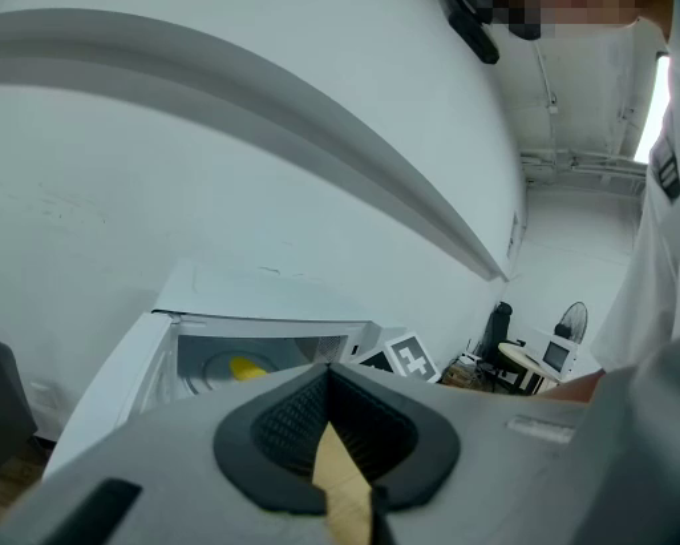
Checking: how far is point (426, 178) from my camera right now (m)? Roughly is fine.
~0.72m
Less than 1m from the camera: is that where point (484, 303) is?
No
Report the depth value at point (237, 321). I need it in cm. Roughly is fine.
~23cm
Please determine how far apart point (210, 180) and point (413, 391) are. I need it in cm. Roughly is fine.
~60cm
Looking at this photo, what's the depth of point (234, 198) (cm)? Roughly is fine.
~50cm
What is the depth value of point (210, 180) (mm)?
~444mm
